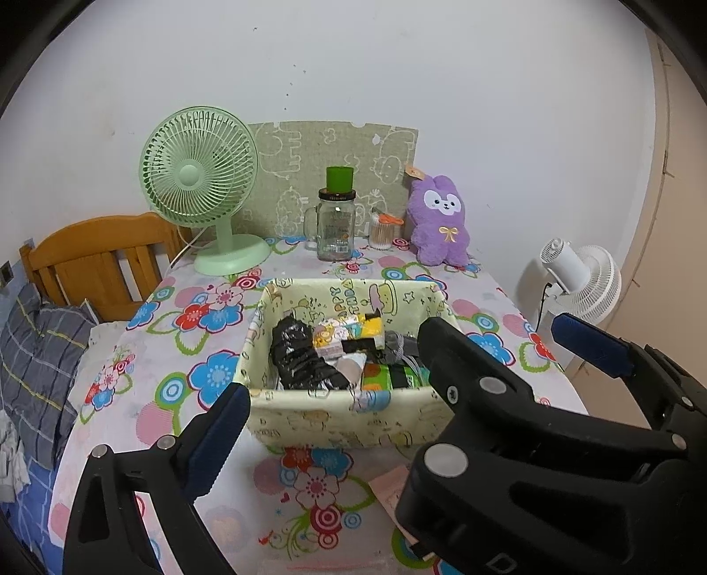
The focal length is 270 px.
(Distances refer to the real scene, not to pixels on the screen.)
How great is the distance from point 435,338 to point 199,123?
1.430 ft

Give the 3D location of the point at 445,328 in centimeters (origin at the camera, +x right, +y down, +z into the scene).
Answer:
(3.0, 0.7, 8.9)

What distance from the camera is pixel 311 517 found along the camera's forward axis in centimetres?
18.2

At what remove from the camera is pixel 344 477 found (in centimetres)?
21.6

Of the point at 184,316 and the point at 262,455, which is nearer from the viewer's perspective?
the point at 262,455

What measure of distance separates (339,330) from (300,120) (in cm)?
49.4

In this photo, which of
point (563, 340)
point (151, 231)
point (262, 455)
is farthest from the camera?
point (151, 231)

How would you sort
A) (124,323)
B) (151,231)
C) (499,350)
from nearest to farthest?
(499,350) → (124,323) → (151,231)

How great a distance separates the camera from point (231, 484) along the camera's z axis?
0.645 ft

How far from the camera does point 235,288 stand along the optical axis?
1.485ft

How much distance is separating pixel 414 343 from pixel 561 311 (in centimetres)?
62.9

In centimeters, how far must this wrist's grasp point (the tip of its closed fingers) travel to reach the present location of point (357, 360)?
14.9

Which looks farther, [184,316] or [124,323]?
[124,323]

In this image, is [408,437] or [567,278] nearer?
[408,437]

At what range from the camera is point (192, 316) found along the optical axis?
1.257 feet

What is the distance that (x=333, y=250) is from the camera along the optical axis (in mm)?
529

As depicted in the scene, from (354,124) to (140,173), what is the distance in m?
0.45

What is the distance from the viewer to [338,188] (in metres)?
0.47

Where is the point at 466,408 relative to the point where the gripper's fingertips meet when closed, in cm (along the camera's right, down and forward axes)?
(2.6, -1.2, -7.4)

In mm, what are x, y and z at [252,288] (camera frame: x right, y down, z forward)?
(-183, -37, 457)

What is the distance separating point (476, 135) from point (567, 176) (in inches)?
14.59

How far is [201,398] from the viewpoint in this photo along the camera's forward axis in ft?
0.88

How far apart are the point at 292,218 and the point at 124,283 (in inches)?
23.80

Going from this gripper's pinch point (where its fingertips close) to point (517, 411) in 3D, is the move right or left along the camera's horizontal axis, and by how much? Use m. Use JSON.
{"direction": "right", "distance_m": 0.035}

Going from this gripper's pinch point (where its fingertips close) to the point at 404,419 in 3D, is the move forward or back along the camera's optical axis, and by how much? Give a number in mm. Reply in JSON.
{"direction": "forward", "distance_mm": 73}

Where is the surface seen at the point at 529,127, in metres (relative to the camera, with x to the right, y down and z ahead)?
(0.468, -0.493, 0.500)

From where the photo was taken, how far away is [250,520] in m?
0.17
